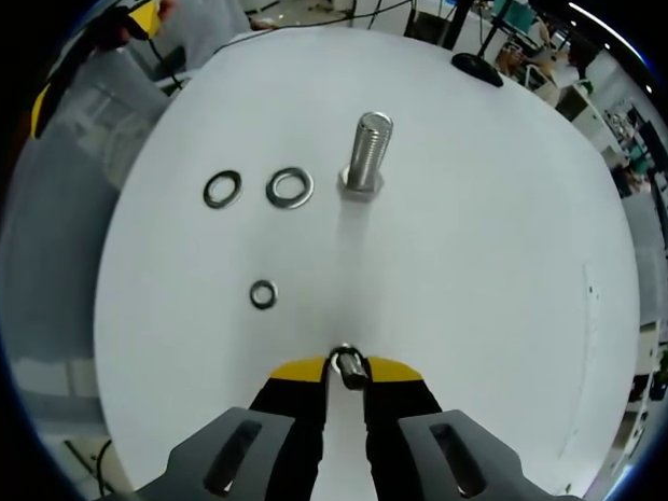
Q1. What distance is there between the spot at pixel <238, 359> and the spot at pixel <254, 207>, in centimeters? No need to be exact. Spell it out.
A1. eleven centimetres

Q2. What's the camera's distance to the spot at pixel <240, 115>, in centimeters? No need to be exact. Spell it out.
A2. nineteen centimetres

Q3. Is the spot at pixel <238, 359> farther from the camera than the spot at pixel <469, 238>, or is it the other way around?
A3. the spot at pixel <469, 238>

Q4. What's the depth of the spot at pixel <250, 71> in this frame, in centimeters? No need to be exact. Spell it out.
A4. twenty-two centimetres

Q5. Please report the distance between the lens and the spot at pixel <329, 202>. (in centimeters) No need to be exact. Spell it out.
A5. sixteen centimetres

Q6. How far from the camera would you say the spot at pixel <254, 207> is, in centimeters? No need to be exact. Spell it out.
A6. sixteen centimetres

